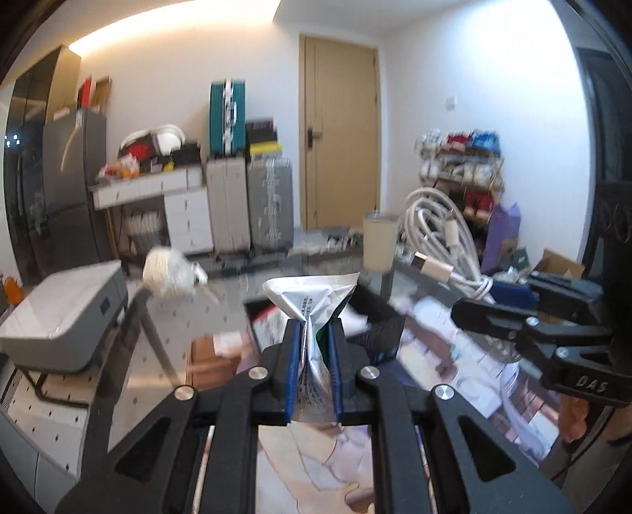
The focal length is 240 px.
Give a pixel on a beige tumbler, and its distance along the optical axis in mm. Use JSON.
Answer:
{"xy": [379, 245], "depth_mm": 521}

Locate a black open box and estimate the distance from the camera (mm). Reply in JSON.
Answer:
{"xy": [375, 316], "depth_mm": 328}

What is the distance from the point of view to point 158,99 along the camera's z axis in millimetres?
1462

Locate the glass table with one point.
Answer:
(236, 285)

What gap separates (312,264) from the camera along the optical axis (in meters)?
0.62

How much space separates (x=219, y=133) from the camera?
1470mm

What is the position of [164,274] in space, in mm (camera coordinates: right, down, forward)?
(-290, 23, 404)

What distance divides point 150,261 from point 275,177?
1417 mm

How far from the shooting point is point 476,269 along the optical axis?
120 millimetres

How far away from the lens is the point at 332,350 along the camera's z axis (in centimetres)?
9.7

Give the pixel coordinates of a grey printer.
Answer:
(63,316)

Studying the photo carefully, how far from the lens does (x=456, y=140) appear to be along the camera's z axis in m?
1.32

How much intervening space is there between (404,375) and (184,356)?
12.24 inches

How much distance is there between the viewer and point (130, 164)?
134.6 centimetres

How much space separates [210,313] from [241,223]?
144.5 centimetres

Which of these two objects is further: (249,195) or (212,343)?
(249,195)

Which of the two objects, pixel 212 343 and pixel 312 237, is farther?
pixel 312 237

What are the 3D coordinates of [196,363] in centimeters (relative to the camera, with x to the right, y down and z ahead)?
(-16.2, 13.9, 28.5)

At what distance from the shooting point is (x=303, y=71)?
1813mm

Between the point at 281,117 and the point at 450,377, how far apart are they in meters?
2.31

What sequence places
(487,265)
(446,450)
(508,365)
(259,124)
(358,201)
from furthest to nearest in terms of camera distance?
1. (358,201)
2. (259,124)
3. (487,265)
4. (508,365)
5. (446,450)
